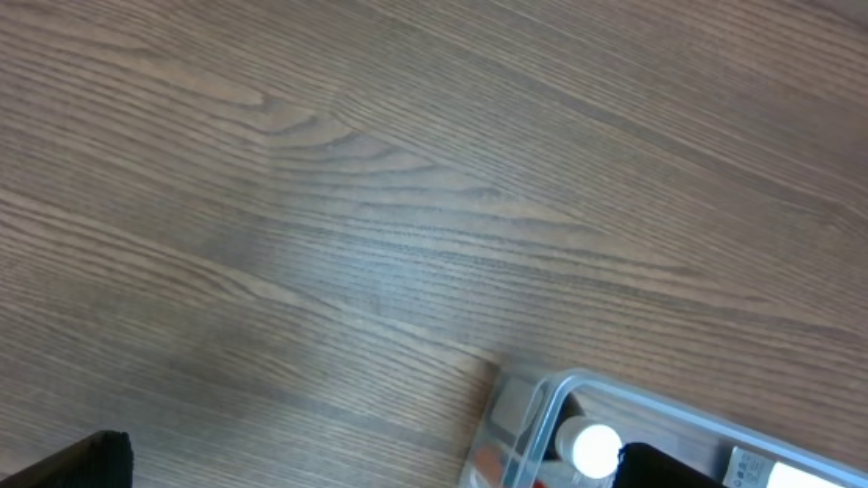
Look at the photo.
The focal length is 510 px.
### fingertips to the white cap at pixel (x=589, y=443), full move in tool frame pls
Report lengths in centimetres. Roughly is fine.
Right by 12 cm, then down by 13 cm, then forward by 14 cm

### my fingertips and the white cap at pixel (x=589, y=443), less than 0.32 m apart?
Yes

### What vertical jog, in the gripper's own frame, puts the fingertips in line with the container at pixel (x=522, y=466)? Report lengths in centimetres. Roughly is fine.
Down by 15 cm

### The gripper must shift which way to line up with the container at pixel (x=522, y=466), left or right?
Right

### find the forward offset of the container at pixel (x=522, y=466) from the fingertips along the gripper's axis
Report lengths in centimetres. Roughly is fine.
15 cm

